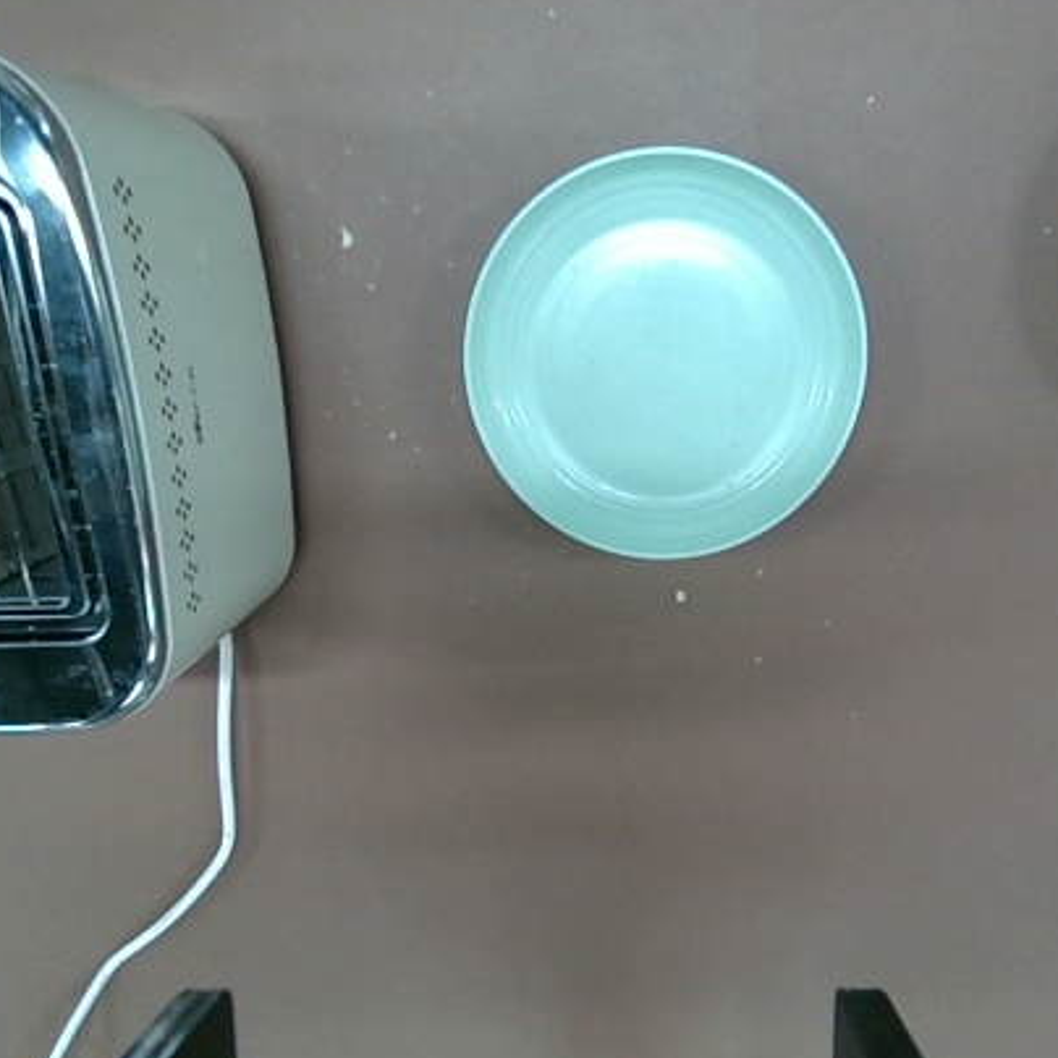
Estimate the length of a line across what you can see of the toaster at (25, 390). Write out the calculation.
True size ≈ 24.0 cm
Edge pixels: (13, 66), (38, 728)
Size in pixels = √((38 - 13)² + (728 - 66)²) = 662 px
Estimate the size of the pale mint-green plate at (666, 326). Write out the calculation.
True size ≈ 19.9 cm
Edge pixels: (667, 150), (667, 556)
Size in pixels = 556 - 150 = 406 px
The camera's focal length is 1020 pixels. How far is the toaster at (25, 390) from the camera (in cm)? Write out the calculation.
Distance from the camera = focal length × true size / size in pixels = 1020 × 24.0 / 662 = 37.0 cm
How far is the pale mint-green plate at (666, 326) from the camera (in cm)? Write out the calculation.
Distance from the camera = focal length × true size / size in pixels = 1020 × 19.9 / 406 = 50.0 cm
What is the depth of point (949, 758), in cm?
59.6
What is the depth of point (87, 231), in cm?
34.8
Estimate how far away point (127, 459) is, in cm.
37.2
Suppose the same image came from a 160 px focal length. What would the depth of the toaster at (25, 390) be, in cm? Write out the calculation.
Distance from the camera = focal length × true size / size in pixels = 160 × 24.0 / 662 = 5.8 cm
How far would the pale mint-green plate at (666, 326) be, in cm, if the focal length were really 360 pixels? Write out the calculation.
Distance from the camera = focal length × true size / size in pixels = 360 × 19.9 / 406 = 17.6 cm
